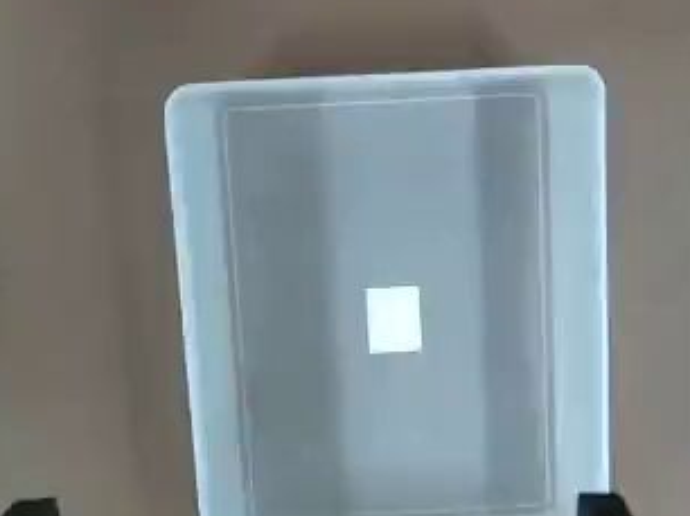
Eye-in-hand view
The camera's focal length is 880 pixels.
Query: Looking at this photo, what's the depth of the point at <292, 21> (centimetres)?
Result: Around 55.8 cm.
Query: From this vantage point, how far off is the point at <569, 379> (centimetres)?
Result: Looks like 56.6 cm.
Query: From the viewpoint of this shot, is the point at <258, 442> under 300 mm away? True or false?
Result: False
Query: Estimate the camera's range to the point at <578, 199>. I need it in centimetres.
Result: Maybe 51.2 cm.
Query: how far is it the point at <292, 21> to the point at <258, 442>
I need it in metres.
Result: I'd say 0.287 m.
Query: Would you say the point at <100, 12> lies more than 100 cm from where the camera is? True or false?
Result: False
